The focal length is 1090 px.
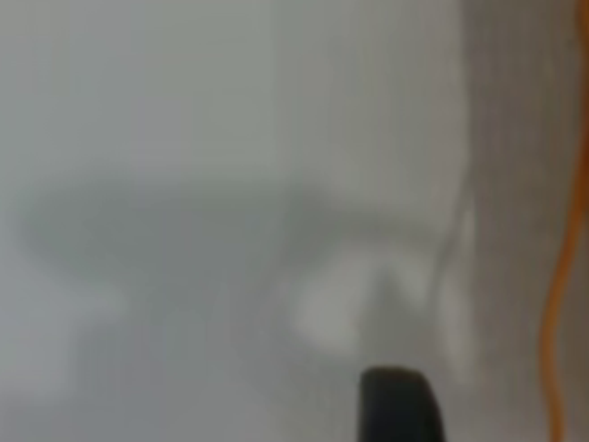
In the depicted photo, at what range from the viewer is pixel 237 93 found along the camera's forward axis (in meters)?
0.36

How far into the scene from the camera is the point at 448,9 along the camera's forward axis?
0.36m

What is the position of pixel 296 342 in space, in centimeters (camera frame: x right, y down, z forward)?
(0.1, 3.9, 35.1)

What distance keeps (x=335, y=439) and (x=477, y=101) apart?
0.389 feet

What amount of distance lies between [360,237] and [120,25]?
4.11 inches

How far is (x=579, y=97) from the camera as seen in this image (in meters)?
0.36

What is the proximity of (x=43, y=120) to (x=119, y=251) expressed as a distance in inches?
1.93

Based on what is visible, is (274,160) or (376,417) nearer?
(376,417)

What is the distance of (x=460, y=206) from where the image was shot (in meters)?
0.36

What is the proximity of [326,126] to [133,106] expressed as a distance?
6.3 centimetres

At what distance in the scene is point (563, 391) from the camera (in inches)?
13.98

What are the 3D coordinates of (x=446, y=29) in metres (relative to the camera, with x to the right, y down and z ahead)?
(0.050, -0.063, 0.361)

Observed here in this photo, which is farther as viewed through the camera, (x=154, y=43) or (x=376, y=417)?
(x=154, y=43)

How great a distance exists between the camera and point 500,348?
0.35 metres

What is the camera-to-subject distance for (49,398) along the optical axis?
345 mm

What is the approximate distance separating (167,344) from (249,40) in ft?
0.34

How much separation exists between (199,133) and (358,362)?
0.09 meters

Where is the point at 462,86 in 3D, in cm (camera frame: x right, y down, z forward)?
(5.5, -4.4, 36.0)

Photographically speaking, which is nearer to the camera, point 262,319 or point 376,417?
point 376,417

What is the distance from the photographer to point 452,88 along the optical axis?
1.180ft

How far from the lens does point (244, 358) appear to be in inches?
13.77
